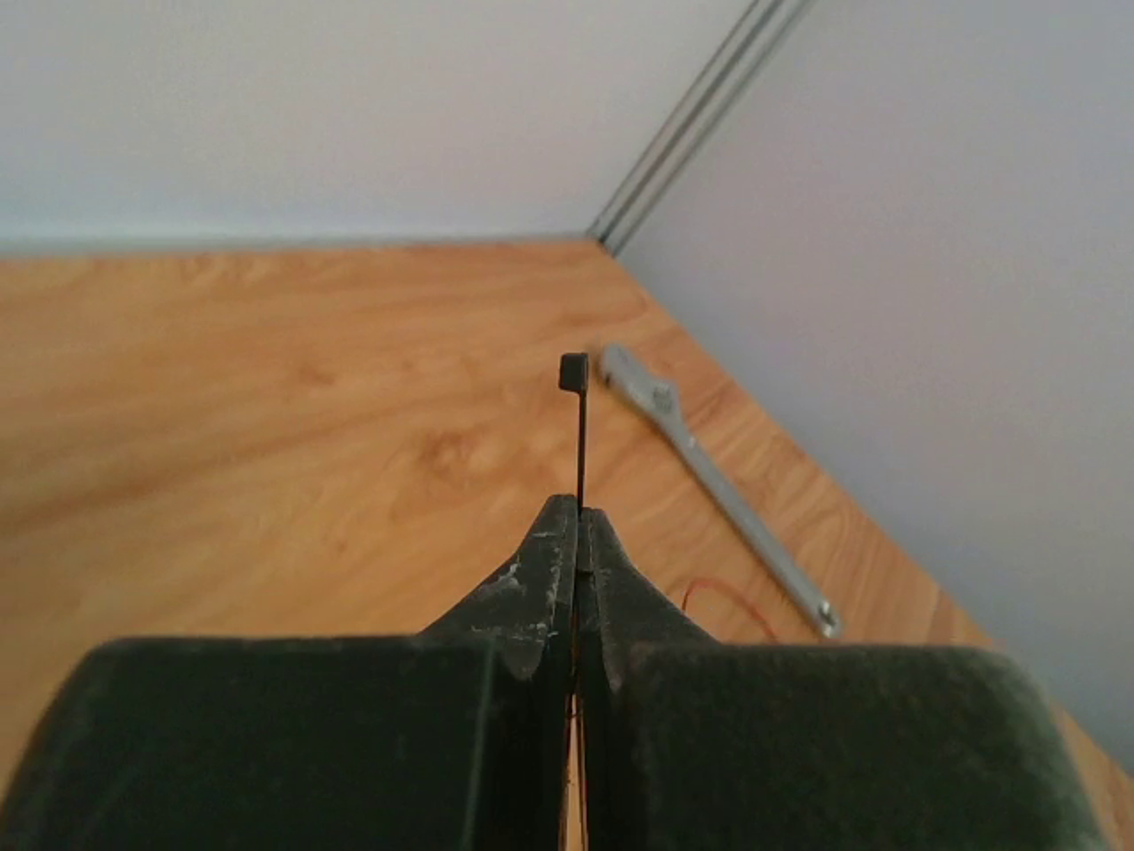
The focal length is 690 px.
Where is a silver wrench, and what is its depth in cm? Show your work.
Location: (651, 394)
Opposite edges: (608, 347), (837, 613)
Apparent size = √((837 − 608)² + (613 − 347)²) = 351 px
True size ≈ 23.4 cm
Distance from the camera = focal length × true size ÷ apparent size = 690 × 23.4 ÷ 351 = 46.0 cm
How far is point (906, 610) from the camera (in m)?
0.521
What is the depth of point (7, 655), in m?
0.185
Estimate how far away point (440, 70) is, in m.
0.393
